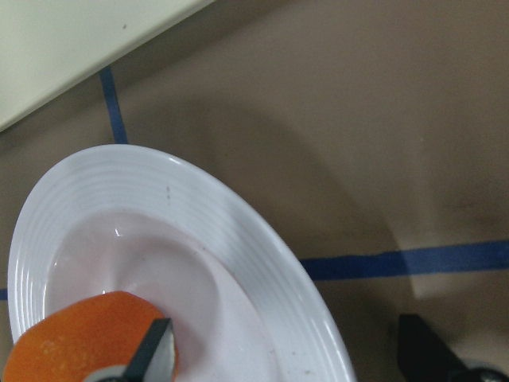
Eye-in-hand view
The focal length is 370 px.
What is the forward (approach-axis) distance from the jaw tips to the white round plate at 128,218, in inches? 1.0 in or so.
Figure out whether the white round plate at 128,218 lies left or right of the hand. Left, I think.
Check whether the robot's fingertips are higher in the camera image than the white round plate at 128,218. No.
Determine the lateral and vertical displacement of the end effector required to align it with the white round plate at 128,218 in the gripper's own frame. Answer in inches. Move the gripper 2.9 in left and 1.6 in up.
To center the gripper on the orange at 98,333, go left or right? Left, as far as I can tell.
